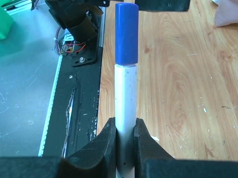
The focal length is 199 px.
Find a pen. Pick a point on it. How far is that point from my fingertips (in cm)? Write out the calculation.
Where the fingertips would meet: pixel (127, 123), depth ~ 14.9 cm
Pen: pixel (125, 97), depth ~ 10.9 cm
Ahead = object depth - fingertip depth = 10.9 - 14.9 = -4.0 cm
Right of the fingertips ~ 0.0 cm
Down from the fingertips ~ -2.0 cm
Total distance = sqrt(ahead**2 + right**2 + down**2) = sqrt((-4.0)**2 + 0.0**2 + (-2.0)**2) = 4.5 cm
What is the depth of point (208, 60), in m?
0.40
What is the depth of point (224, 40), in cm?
41.1
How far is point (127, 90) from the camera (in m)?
0.11
